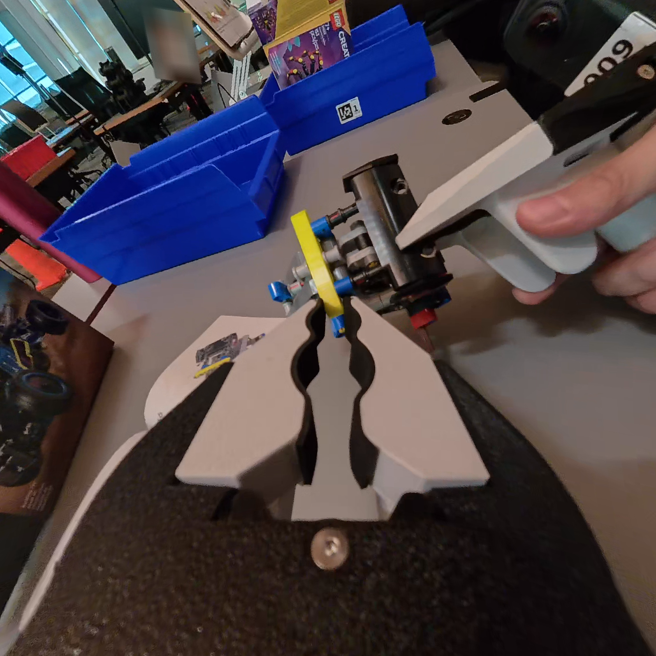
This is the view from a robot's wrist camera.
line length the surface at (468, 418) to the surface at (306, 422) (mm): 40
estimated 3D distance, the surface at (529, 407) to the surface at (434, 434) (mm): 130
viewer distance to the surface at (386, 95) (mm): 539
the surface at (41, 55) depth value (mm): 5058
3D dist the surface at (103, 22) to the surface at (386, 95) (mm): 6944
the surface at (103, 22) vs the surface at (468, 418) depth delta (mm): 4779
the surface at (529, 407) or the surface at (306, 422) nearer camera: surface at (306, 422)
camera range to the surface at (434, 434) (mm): 72
